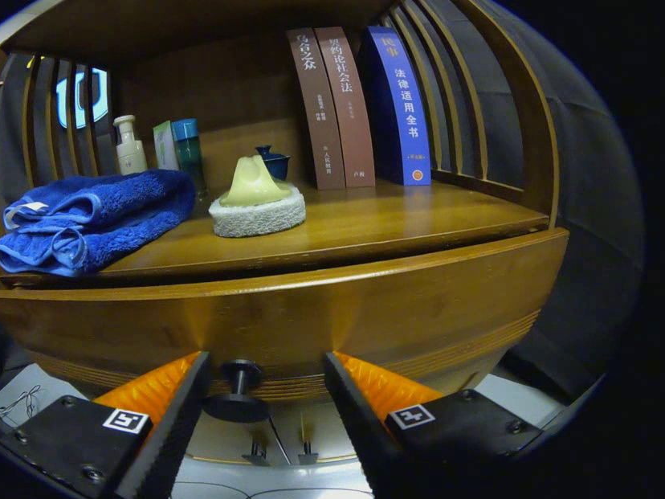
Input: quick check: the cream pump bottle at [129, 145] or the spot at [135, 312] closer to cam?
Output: spot at [135, 312]
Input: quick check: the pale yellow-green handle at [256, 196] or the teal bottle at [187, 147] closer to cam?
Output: pale yellow-green handle
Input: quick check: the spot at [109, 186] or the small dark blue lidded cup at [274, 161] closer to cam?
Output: spot at [109, 186]
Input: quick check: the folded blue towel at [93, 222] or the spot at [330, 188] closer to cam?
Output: folded blue towel at [93, 222]
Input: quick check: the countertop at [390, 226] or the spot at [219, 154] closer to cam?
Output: countertop at [390, 226]
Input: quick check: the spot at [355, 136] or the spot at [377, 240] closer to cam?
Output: spot at [377, 240]
